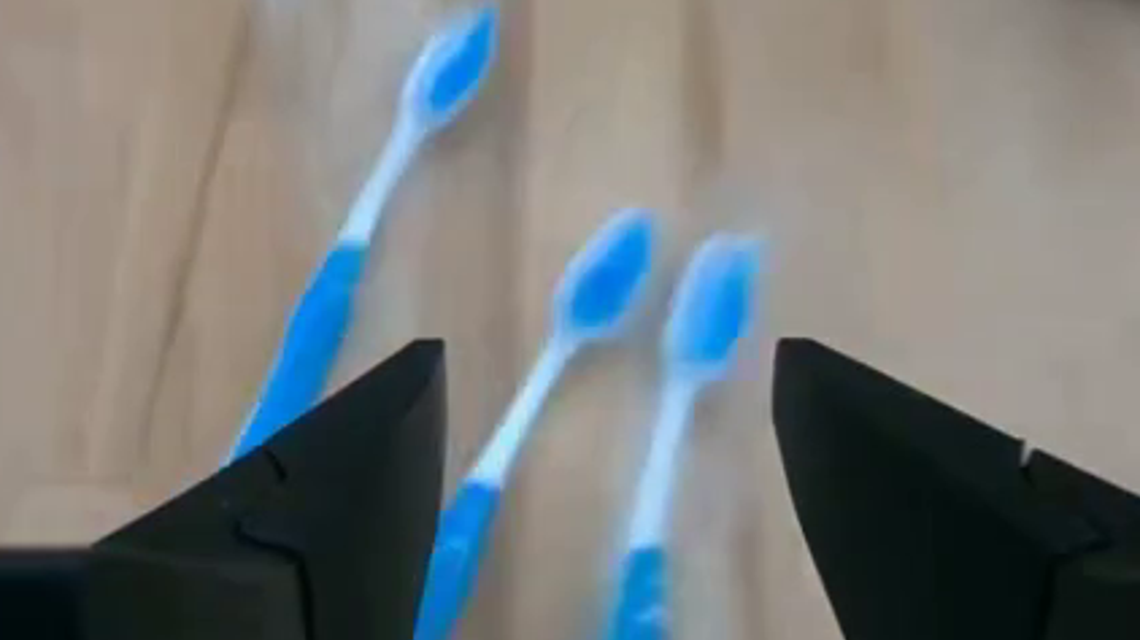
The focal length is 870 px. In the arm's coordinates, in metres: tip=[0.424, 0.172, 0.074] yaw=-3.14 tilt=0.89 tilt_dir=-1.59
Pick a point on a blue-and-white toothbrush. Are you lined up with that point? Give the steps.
Blue-and-white toothbrush: at (711, 317)
Going straight down, the gripper lands at: (570, 501)
Gap right in the picture ~ 0.030 m
Gap up in the picture ~ 0.037 m
Picture right, in the arm's axes = (cos(yaw), sin(yaw)) = (cos(-3.14), sin(-3.14)) = (-1.000, -0.002)
Picture up, in the arm's axes = (-sin(yaw), cos(yaw)) = (0.002, -1.000)
Move = gap right * picture right + gap up * picture up = 0.030 * (-1.000, -0.002) + 0.037 * (0.002, -1.000) = (-0.030, -0.037) m
New position = tip + move = (0.424, 0.172) + (-0.030, -0.037) = (0.394, 0.135) m
Length of the move = sqrt((-0.030)**2 + (-0.037)**2) = 0.048 m
Lined up (within 0.02 m)? 0.048 >= 0.02, so no
